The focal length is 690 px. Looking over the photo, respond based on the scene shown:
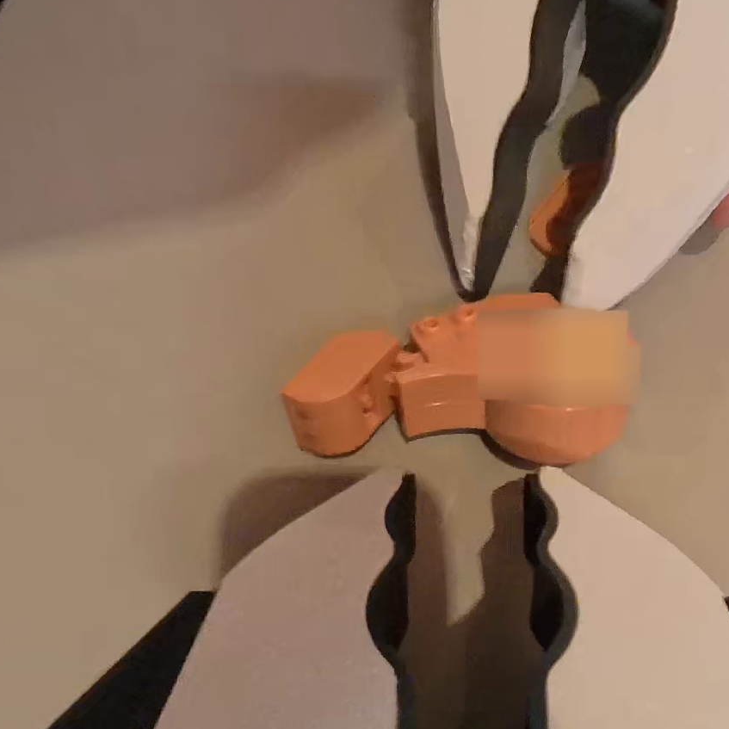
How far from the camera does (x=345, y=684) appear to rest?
75 mm

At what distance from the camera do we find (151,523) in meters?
0.152

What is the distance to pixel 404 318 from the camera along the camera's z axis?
6.80 inches

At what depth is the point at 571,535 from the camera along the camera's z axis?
0.327 ft

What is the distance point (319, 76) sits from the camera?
0.206 meters

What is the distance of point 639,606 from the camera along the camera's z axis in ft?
0.273

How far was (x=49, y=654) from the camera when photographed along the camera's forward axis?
0.140m
